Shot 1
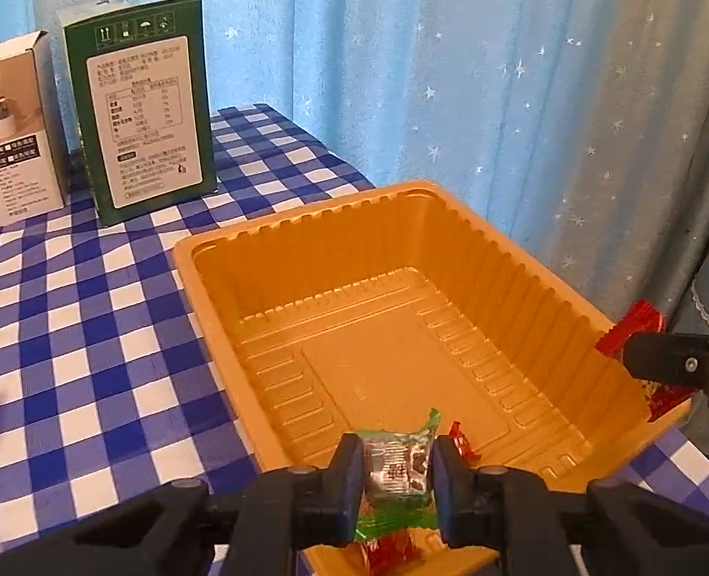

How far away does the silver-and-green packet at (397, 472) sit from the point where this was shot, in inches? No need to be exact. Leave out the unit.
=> 5
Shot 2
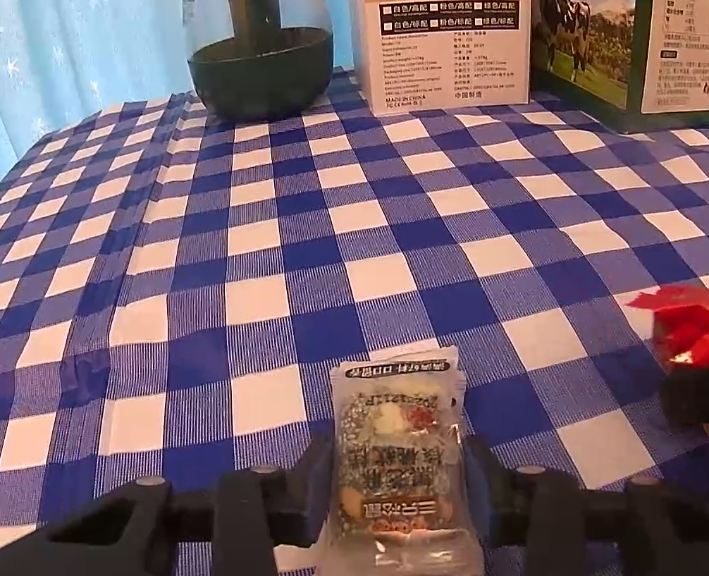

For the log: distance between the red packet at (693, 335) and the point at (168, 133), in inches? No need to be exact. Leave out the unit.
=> 16
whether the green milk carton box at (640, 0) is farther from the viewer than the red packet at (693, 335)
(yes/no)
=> Yes
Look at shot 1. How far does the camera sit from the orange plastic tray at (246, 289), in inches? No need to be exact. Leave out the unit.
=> 15
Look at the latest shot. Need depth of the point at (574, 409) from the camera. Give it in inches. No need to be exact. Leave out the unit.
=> 7
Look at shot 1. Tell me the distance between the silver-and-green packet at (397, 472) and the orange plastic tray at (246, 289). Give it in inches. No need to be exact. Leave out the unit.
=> 10
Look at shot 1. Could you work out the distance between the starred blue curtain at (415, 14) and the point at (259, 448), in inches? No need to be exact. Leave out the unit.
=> 29
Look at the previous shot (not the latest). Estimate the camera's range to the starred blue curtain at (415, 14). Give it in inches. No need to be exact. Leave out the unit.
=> 30
